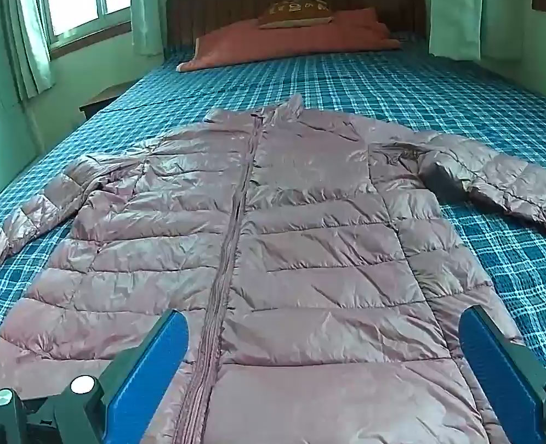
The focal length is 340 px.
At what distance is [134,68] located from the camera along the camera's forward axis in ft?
6.269

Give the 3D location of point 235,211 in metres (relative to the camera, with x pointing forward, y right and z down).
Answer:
(0.406, -0.045, -0.012)

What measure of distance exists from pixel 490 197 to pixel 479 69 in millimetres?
955

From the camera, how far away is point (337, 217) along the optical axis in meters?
0.373

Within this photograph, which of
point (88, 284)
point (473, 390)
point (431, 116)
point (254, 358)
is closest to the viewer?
point (473, 390)

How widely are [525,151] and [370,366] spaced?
503mm

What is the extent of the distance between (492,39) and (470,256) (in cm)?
86.2

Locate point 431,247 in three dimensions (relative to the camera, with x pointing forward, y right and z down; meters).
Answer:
(0.317, 0.160, 0.026)

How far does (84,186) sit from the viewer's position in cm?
49.4

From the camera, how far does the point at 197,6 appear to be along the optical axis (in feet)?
5.489

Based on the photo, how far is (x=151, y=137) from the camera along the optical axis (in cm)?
68.3

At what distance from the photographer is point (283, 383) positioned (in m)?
0.221

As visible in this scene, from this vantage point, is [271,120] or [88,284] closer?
[88,284]

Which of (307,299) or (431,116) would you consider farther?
(431,116)

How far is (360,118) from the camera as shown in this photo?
0.596 meters

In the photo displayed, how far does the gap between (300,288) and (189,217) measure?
0.181 metres

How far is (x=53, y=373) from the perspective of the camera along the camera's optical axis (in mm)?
234

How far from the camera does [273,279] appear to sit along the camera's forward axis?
12.25 inches

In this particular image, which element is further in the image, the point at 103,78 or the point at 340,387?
the point at 103,78

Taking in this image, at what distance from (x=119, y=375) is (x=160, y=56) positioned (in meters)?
2.180

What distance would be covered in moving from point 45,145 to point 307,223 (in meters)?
2.737

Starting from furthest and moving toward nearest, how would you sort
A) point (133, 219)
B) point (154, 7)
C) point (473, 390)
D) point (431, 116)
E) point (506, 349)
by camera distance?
point (154, 7)
point (431, 116)
point (133, 219)
point (473, 390)
point (506, 349)

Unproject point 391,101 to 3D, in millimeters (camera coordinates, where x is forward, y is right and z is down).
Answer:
(708, 266, -278)
